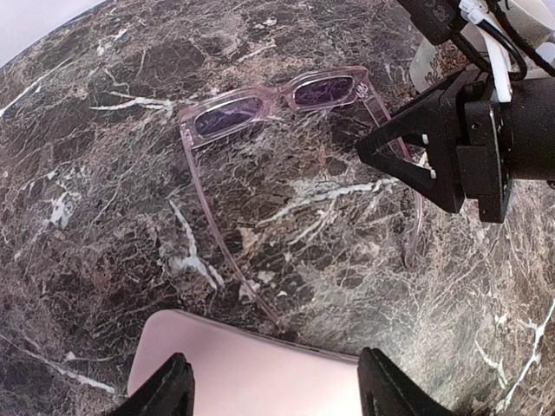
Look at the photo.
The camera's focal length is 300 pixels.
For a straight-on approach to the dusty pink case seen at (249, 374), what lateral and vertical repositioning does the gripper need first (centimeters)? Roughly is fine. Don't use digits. left: one centimetre, down: six centimetres
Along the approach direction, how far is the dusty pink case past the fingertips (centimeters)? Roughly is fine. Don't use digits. four centimetres
